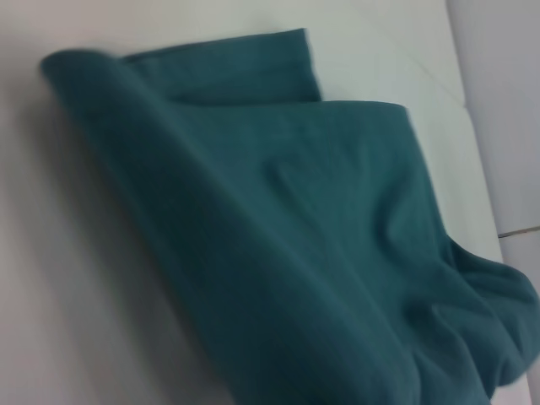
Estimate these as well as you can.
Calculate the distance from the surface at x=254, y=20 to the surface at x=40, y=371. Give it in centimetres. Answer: 23.4 cm
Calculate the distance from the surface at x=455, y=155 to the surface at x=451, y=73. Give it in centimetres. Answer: 15.2 cm
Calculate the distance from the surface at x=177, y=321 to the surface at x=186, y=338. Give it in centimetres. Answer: 0.9 cm
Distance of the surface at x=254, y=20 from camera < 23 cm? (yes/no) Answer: no
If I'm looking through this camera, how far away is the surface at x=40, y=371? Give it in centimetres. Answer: 15.7 cm
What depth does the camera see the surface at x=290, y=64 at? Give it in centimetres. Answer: 33.1 cm
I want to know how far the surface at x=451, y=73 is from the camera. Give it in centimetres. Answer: 72.2 cm
